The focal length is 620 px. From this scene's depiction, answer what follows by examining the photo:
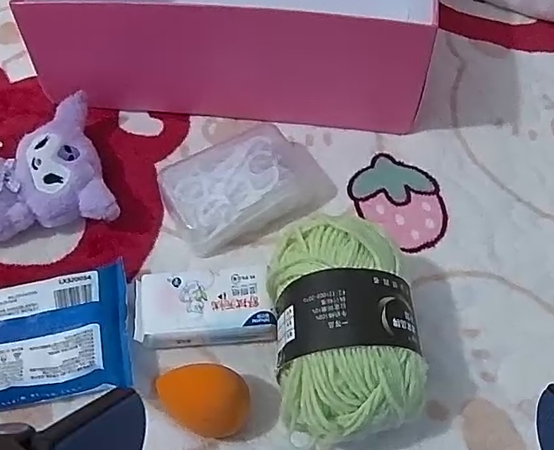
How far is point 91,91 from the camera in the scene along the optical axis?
1.322 feet

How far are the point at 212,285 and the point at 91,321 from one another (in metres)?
0.068

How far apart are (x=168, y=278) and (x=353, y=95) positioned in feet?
0.511

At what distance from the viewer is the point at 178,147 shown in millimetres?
398

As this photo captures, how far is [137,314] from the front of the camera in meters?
0.320

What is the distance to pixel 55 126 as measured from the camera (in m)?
0.370

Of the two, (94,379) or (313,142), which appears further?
(313,142)

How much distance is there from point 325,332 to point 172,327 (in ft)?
0.291

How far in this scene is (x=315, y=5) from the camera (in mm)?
453

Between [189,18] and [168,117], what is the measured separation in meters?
0.091

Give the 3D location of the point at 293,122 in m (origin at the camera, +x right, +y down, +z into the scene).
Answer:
(0.010, -0.067, 0.406)

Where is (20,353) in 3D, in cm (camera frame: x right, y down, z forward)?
(-13.9, 6.7, 31.3)

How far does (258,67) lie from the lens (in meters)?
0.364

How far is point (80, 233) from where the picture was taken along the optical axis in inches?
14.28

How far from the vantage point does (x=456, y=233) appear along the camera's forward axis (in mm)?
354

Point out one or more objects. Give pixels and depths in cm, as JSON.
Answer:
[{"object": "plush toy", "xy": [35, 187], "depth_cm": 34.9}, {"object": "plastic case", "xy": [241, 187], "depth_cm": 35.8}, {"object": "sponge egg", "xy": [203, 401], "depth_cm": 28.5}, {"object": "wipes pack", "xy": [35, 347], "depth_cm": 31.4}, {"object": "box", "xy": [228, 65], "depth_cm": 36.6}]

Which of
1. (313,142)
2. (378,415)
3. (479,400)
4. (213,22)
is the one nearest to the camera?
(378,415)

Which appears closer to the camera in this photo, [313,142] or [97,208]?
[97,208]
